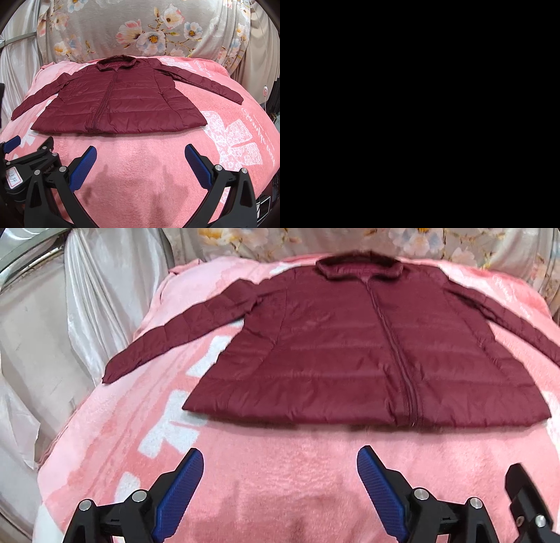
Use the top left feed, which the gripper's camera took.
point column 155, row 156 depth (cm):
20
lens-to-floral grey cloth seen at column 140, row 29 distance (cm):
56
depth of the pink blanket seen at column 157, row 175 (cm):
17
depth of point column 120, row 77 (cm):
46
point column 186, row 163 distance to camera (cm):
18
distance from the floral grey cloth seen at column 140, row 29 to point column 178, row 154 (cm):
73
